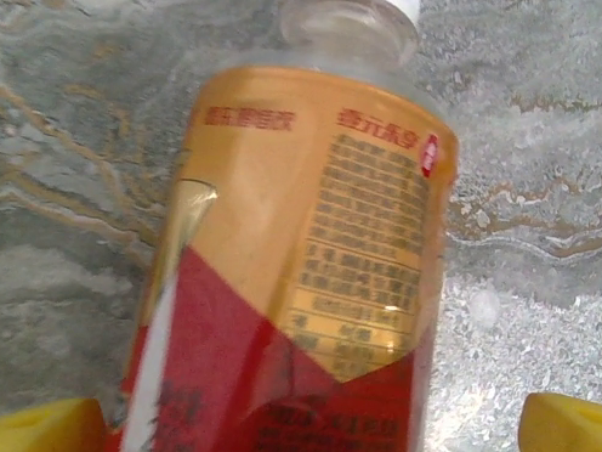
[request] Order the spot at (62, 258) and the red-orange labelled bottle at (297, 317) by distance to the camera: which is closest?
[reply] the red-orange labelled bottle at (297, 317)
